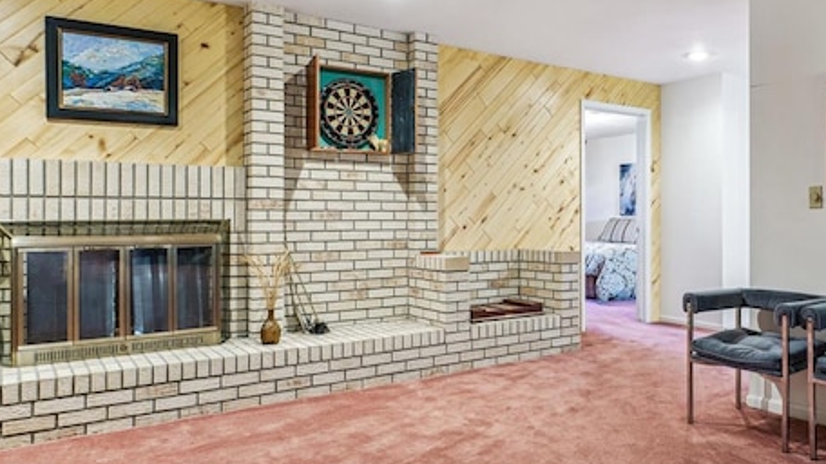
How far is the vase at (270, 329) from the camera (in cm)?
403.5
